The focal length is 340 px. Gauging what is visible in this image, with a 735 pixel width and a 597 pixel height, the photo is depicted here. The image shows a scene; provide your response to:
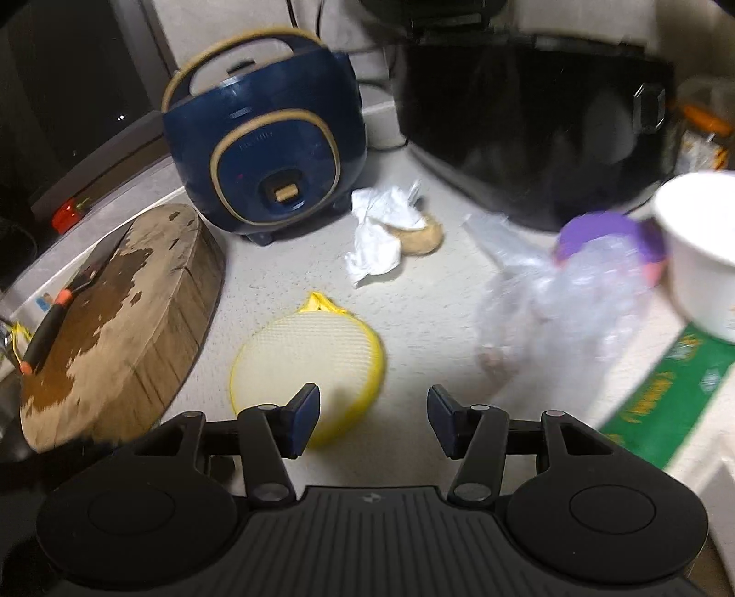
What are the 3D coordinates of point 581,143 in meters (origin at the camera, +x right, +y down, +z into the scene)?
(0.159, -0.127, 0.202)

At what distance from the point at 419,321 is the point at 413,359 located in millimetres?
33

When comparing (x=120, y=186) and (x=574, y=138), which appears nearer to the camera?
(x=574, y=138)

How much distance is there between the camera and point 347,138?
1.001 ft

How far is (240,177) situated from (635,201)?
0.372m

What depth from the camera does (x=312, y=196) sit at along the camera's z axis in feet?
1.017

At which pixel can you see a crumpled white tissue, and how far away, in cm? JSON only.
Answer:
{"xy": [375, 239], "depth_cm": 27.2}

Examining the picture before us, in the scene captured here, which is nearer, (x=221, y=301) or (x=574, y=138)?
(x=574, y=138)

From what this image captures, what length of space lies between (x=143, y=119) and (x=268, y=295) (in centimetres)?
45.7

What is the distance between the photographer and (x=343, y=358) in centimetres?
21.9

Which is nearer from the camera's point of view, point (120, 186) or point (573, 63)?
point (573, 63)

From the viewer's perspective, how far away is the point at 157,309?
0.248 meters

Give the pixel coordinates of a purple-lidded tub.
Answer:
(597, 234)

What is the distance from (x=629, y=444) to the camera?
0.130m

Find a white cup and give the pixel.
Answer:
(703,257)

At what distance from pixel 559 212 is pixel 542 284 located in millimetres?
111

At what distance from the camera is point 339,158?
0.305 m

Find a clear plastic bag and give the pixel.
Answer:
(551, 303)

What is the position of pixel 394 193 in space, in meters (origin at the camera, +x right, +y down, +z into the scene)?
(0.019, -0.097, 0.271)

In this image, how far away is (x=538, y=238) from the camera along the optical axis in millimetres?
271

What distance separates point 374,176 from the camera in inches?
16.65

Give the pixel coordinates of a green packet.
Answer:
(666, 391)
